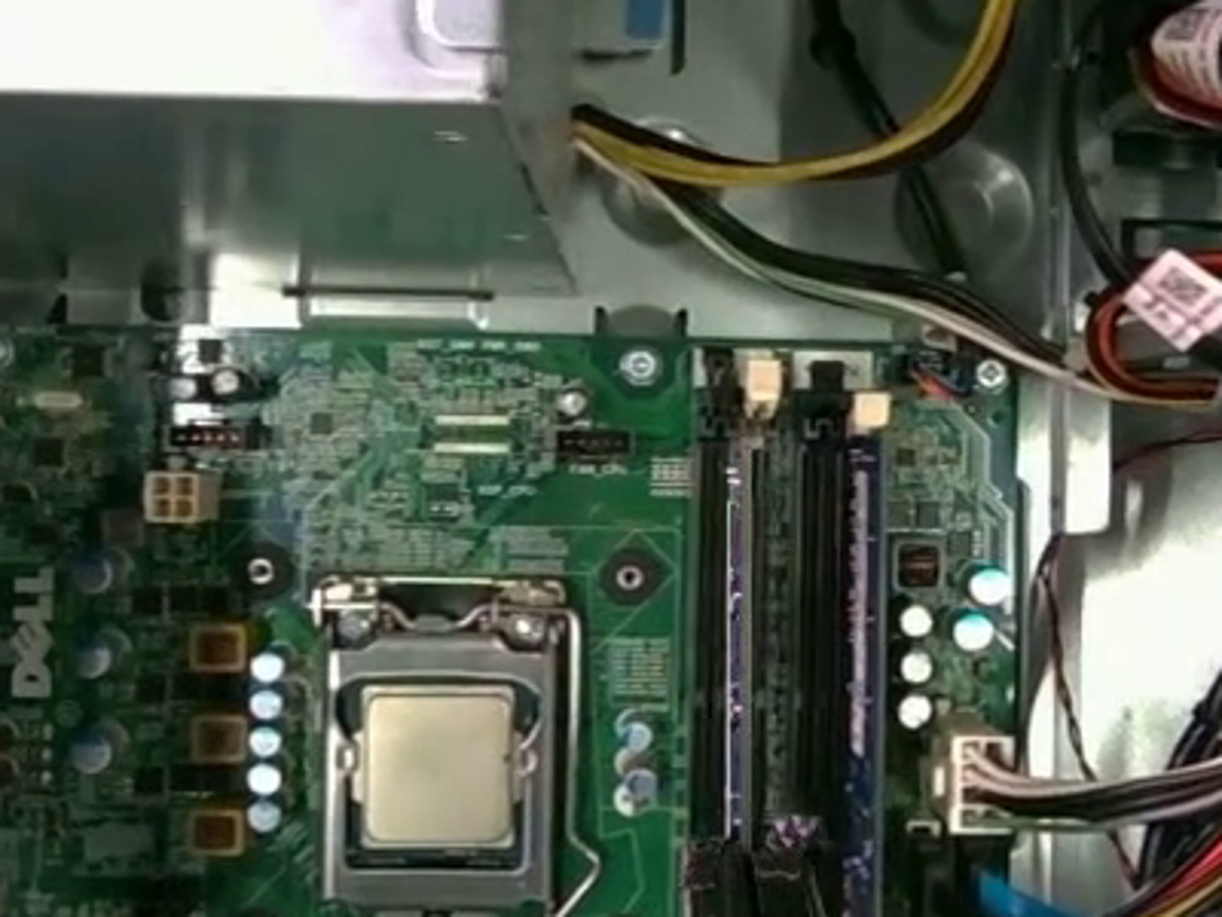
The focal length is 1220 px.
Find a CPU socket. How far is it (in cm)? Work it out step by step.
Position in the image: (450, 738)
Endpoints: (447, 579), (447, 912)
Span in pixels = 912 − 579 = 333 px
True span ≈ 6.6 cm
Depth = focal length × true span / span in pixels = 1220 × 6.6 / 333 = 24.2 cm
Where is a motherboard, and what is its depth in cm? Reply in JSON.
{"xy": [316, 677], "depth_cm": 24.5}
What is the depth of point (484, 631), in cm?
24.4
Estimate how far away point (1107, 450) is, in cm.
25.8
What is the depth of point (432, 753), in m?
0.241
